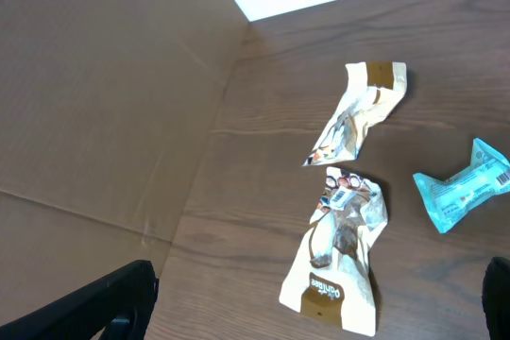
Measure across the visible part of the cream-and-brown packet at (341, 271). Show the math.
Real span ≈ 20.3 cm
Edges: (323, 321), (374, 183)
Apparent span = √((374 − 323)² + (321 − 183)²) = 147 px
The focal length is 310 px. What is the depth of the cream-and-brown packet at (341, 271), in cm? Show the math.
Depth = focal length × real span ÷ apparent span = 310 × 20.3 ÷ 147 = 42.8 cm
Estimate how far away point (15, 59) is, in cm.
40.8
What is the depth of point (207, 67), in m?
0.700
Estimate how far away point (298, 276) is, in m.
0.464
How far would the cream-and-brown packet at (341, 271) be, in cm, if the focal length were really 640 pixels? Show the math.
Depth = focal length × real span ÷ apparent span = 640 × 20.3 ÷ 147 = 88.4 cm
